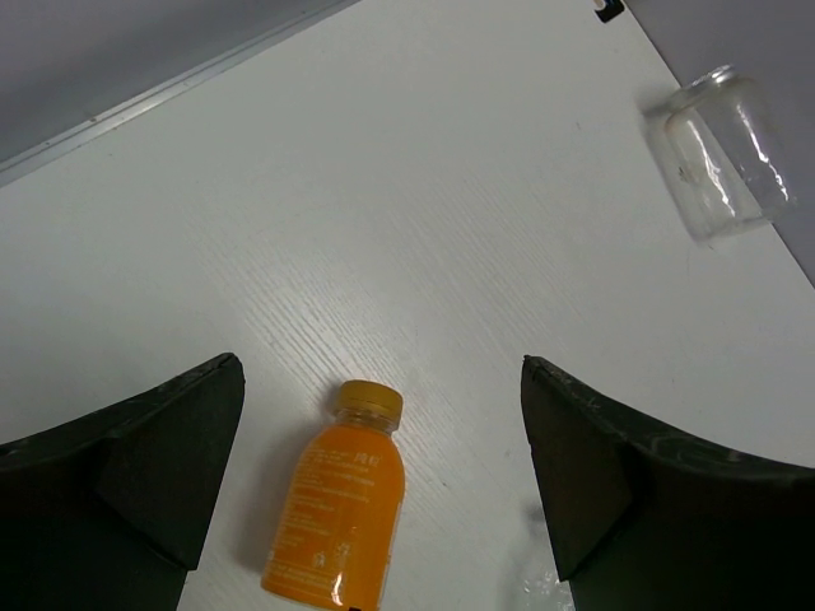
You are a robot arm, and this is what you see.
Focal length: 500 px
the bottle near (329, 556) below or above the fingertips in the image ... Below.
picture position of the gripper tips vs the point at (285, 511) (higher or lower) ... Higher.
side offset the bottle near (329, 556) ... Left 27mm.
